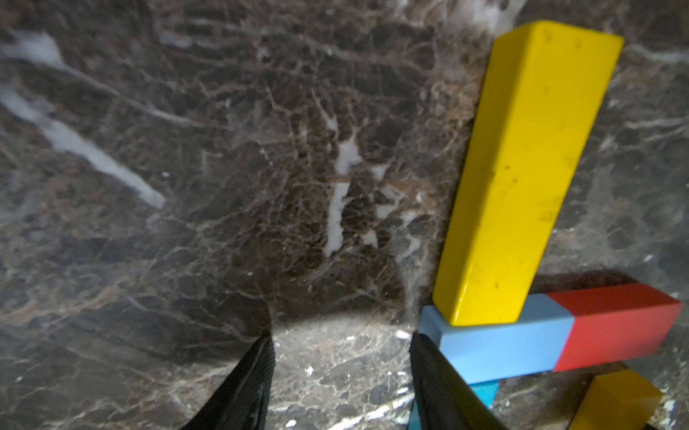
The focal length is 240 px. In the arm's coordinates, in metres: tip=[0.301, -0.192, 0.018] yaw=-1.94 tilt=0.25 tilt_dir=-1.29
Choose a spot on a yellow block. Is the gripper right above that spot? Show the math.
Yellow block: pixel (551, 66)
Going straight down, the gripper lands at: (337, 338)
Error right in the picture ≈ 0.055 m
Error up in the picture ≈ 0.091 m
Picture right, in the arm's axes = (cos(yaw), sin(yaw)) = (cos(-1.94), sin(-1.94)) = (-0.361, -0.933)
Picture up, in the arm's axes = (-sin(yaw), cos(yaw)) = (0.933, -0.361)
Move = error right * picture right + error up * picture up = 0.055 * (-0.361, -0.933) + 0.091 * (0.933, -0.361) = (0.065, -0.084) m
New position = tip + move = (0.301, -0.192) + (0.065, -0.084) = (0.366, -0.276) m
Distance to move = sqrt(0.065^2 + (-0.084)^2) = 0.106 m
Lined up (within 0.02 m)? 0.106 >= 0.02, so no
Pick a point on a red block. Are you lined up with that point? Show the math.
Red block: pixel (613, 321)
Going straight down, the gripper lands at: (337, 338)
Error right in the picture ≈ 0.116 m
Error up in the picture ≈ 0.003 m
Picture right, in the arm's axes = (cos(yaw), sin(yaw)) = (cos(-1.94), sin(-1.94)) = (-0.361, -0.933)
Picture up, in the arm's axes = (-sin(yaw), cos(yaw)) = (0.933, -0.361)
Move = error right * picture right + error up * picture up = 0.116 * (-0.361, -0.933) + 0.003 * (0.933, -0.361) = (-0.039, -0.109) m
New position = tip + move = (0.301, -0.192) + (-0.039, -0.109) = (0.262, -0.301) m
Distance to move = sqrt((-0.039)^2 + (-0.109)^2) = 0.116 m
Lined up (within 0.02 m)? 0.116 >= 0.02, so no
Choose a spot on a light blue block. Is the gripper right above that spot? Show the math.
Light blue block: pixel (489, 353)
Going straight down, the gripper lands at: (337, 338)
Error right in the picture ≈ 0.056 m
Error up in the picture ≈ -0.002 m
Picture right, in the arm's axes = (cos(yaw), sin(yaw)) = (cos(-1.94), sin(-1.94)) = (-0.361, -0.933)
Picture up, in the arm's axes = (-sin(yaw), cos(yaw)) = (0.933, -0.361)
Move = error right * picture right + error up * picture up = 0.056 * (-0.361, -0.933) + (-0.002) * (0.933, -0.361) = (-0.022, -0.052) m
New position = tip + move = (0.301, -0.192) + (-0.022, -0.052) = (0.279, -0.244) m
Distance to move = sqrt((-0.022)^2 + (-0.052)^2) = 0.056 m
Lined up (within 0.02 m)? 0.056 >= 0.02, so no
